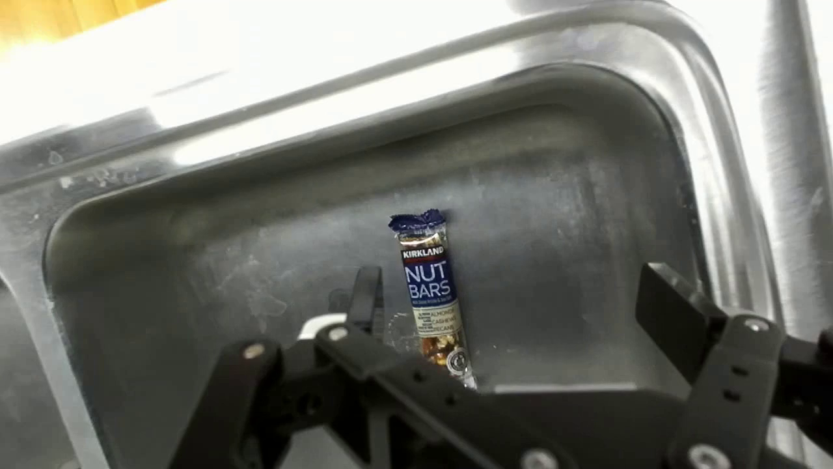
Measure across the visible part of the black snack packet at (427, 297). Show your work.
Real span ≈ 3.6 cm
Opposite edges: (410, 301), (457, 293)
Span in pixels = √((457 - 410)² + (301 - 293)²) = 48 px
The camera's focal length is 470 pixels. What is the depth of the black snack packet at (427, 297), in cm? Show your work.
Distance = focal length × real span / span in pixels = 470 × 3.6 / 48 = 35.2 cm
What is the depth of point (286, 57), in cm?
22.3
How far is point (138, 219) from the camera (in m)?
0.337
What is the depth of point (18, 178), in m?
0.269
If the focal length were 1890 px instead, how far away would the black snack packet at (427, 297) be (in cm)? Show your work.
Distance = focal length × real span / span in pixels = 1890 × 3.6 / 48 = 141.8 cm
